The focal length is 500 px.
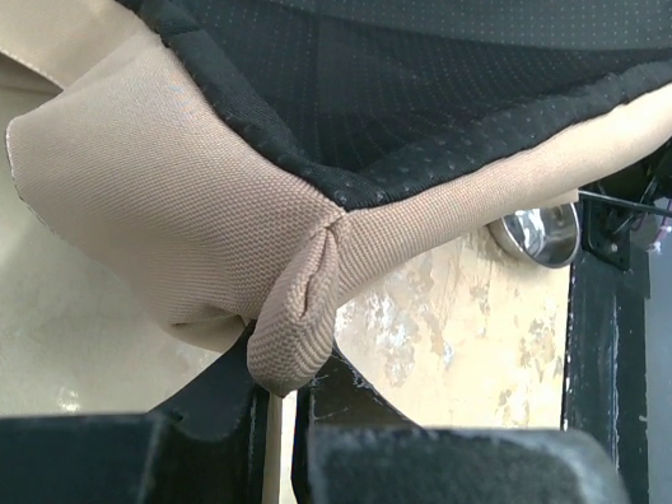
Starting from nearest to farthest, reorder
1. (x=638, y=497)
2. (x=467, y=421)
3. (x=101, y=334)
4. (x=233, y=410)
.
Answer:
(x=233, y=410)
(x=101, y=334)
(x=467, y=421)
(x=638, y=497)

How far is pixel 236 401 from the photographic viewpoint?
80 mm

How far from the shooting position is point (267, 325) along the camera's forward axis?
8.3 cm

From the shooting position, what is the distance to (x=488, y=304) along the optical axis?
47.0 centimetres

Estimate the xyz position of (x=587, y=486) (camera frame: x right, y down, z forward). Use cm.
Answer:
(1.5, 1.4, 3.1)

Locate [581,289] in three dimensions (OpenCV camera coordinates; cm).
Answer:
(26.3, 4.0, 54.1)

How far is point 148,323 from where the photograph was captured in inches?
12.49

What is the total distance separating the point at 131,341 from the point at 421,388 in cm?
22.6

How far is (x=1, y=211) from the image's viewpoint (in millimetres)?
294

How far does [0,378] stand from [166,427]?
29.6 cm

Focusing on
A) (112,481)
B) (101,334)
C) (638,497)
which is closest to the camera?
(112,481)

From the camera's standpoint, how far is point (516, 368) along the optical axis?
0.463 metres

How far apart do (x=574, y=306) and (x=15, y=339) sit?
500 millimetres

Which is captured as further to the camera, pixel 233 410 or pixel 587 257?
pixel 587 257

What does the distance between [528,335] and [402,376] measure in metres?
0.158

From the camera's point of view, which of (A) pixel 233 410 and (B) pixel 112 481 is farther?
(A) pixel 233 410

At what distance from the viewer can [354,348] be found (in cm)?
38.5

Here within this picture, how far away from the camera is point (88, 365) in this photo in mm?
293

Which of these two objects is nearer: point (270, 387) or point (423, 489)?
point (423, 489)

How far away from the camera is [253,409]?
7.9 centimetres

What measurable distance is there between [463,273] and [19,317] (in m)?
0.355

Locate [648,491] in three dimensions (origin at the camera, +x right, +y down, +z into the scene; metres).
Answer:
(0.299, 0.229, 0.488)

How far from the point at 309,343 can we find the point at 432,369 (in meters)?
0.352
